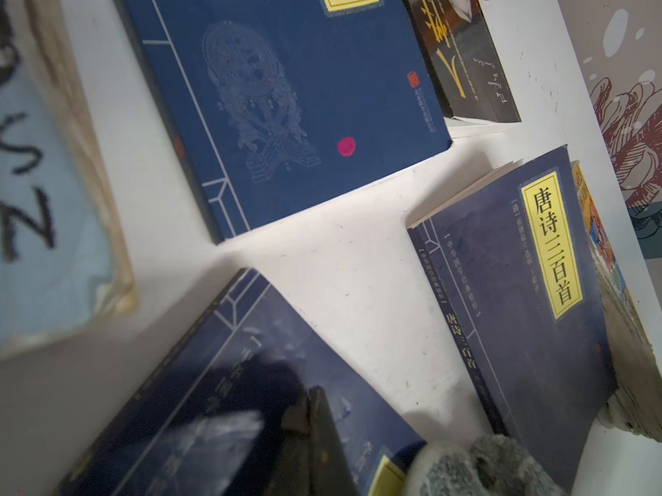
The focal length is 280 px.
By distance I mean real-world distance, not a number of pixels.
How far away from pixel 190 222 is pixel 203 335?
0.04 m

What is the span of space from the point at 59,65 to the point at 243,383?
9.4cm

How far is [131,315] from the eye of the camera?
0.263 ft

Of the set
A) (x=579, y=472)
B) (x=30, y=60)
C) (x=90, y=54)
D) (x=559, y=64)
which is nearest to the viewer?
(x=30, y=60)

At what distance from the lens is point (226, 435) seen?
8.4 centimetres

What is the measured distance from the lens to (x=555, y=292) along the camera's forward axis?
0.692ft

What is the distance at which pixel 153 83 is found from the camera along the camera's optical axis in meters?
0.09

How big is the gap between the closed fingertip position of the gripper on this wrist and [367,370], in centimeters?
4.1

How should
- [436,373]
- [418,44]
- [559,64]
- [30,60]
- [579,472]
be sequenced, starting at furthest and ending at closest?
[559,64]
[579,472]
[418,44]
[436,373]
[30,60]

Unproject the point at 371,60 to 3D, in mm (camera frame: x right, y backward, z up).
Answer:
(20, -146, 91)

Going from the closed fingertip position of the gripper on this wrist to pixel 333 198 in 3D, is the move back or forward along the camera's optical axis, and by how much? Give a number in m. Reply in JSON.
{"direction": "forward", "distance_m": 0.027}

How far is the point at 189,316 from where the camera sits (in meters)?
0.09

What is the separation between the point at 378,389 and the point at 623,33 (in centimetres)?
68.9

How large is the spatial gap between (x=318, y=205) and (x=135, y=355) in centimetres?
8.7

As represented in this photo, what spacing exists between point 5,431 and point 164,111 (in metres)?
0.10

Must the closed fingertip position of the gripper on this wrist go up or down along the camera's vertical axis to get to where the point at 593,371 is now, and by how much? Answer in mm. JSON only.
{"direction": "down", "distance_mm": 37}

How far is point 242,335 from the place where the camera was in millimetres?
91

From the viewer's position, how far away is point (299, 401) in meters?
0.08

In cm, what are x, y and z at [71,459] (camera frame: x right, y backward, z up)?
(-7.0, -6.8, -5.3)

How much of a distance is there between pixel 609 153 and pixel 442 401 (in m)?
0.62

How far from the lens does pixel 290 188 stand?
0.11 m

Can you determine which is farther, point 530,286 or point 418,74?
point 530,286

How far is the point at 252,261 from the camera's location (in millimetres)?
105

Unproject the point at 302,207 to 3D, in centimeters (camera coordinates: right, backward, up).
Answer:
(-1.2, -11.3, 1.6)

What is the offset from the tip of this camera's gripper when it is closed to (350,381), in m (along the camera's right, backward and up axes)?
(0.016, -0.018, -0.001)

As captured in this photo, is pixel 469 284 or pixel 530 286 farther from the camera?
pixel 530 286

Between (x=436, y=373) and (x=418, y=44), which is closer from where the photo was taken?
(x=436, y=373)
